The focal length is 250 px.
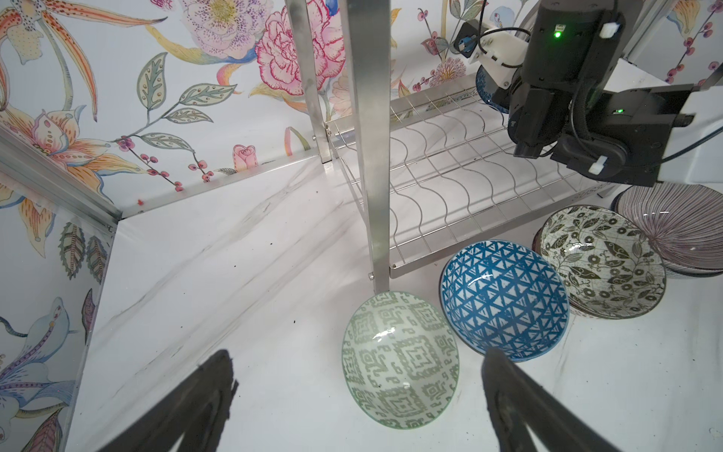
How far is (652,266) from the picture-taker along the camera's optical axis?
270mm

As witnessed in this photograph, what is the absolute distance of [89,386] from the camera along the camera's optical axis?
0.32 metres

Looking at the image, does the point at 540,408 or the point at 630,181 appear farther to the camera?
the point at 630,181

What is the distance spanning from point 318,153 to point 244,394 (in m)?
0.39

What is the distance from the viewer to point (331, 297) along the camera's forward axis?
354 millimetres

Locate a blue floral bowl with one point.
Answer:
(485, 87)

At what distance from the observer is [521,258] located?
0.29 metres

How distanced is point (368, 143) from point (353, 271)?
0.25m

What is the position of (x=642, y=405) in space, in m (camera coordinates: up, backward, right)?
(-0.181, -0.265, 0.297)

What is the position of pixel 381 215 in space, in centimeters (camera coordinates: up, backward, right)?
(0.3, -21.2, 1.9)

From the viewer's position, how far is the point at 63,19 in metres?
0.30

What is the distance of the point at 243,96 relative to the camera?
0.43m

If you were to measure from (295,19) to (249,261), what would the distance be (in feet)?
1.00

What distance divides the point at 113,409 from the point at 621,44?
625 millimetres

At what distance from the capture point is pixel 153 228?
44.8cm

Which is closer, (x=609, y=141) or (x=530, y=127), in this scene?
(x=609, y=141)

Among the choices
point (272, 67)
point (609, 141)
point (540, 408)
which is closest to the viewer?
point (540, 408)

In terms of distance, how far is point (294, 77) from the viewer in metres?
0.44
